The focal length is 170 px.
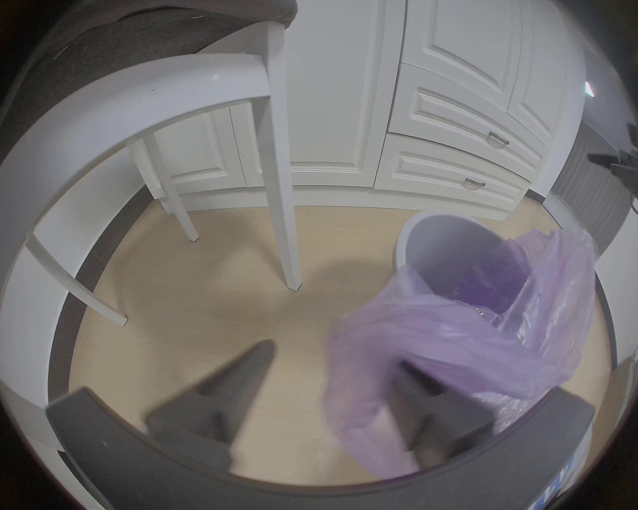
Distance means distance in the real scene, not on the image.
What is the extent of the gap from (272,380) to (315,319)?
0.143 meters

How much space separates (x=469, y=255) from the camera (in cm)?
21.5

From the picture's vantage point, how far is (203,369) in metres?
0.258

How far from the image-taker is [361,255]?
454mm

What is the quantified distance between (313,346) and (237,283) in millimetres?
226

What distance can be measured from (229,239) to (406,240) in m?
0.476

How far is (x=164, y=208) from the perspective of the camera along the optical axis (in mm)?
537

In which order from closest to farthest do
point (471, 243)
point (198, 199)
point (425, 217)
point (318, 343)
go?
point (425, 217)
point (471, 243)
point (318, 343)
point (198, 199)

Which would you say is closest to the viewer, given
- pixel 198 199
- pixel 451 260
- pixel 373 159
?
pixel 451 260

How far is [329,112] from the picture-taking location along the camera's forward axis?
1.124 ft

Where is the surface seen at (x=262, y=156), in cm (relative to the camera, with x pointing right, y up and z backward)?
(-5.9, 10.6, -16.3)

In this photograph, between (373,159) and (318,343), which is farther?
(373,159)

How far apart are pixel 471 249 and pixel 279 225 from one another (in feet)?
0.953

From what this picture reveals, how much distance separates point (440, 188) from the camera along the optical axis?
50.2cm

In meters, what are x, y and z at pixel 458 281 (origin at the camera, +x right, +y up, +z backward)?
(0.245, -0.045, -0.248)

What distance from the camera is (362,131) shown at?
38.0 centimetres

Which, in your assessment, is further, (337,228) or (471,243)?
(337,228)

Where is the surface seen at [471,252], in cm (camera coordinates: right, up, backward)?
(23.5, 0.6, -21.1)

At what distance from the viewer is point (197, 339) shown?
11.56 inches

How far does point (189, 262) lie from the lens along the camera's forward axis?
1.372 ft

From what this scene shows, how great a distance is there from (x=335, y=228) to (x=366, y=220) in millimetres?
115

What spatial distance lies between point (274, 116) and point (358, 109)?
33.7 centimetres

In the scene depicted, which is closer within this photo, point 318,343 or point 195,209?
point 318,343
